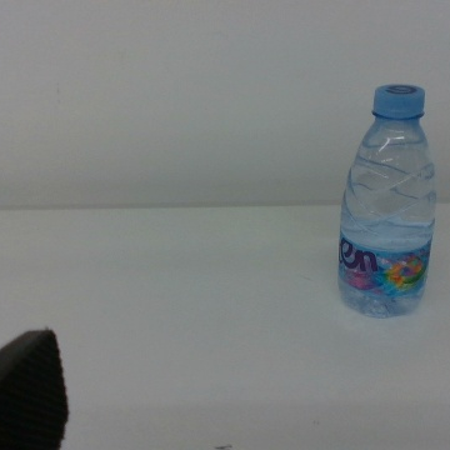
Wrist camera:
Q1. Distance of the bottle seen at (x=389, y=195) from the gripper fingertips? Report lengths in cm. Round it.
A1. 27 centimetres.

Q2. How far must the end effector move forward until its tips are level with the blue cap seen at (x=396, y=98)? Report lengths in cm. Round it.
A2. 26 centimetres.

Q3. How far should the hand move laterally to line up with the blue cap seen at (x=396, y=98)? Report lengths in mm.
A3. Right by 87 millimetres.

